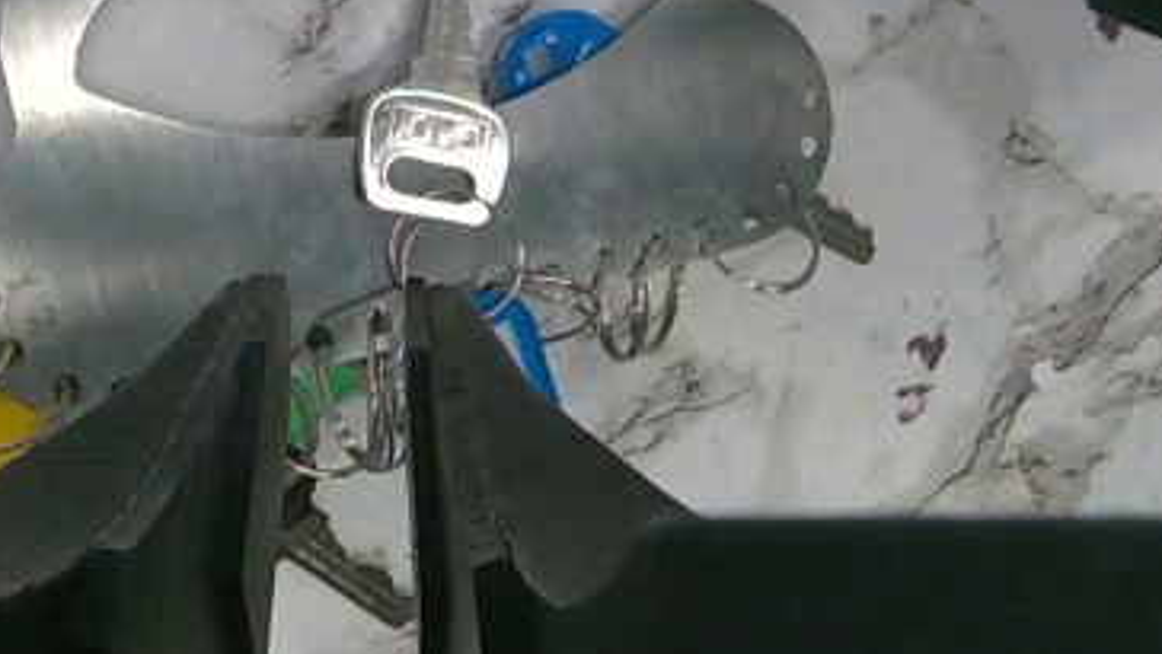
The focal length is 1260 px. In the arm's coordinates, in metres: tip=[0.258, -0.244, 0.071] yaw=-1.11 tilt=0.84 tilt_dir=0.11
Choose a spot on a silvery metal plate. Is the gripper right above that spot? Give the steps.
Silvery metal plate: pixel (119, 215)
Where the gripper would land: (240, 241)
Error right in the image ≈ -0.019 m
Error up in the image ≈ 0.005 m
Image right, in the arm's axes = (cos(yaw), sin(yaw)) = (cos(-1.11), sin(-1.11)) = (0.445, -0.896)
Image up, in the arm's axes = (-sin(yaw), cos(yaw)) = (0.896, 0.445)
Move = error right × image right + error up × image up = -0.019 × (0.445, -0.896) + 0.005 × (0.896, 0.445) = (-0.004, 0.019) m
New position = tip + move = (0.258, -0.244) + (-0.004, 0.019) = (0.254, -0.225) m
Length of the move = √((-0.004)² + 0.019²) = 0.019 m
Lined up (within 0.02 m)? 0.019 < 0.02, so yes
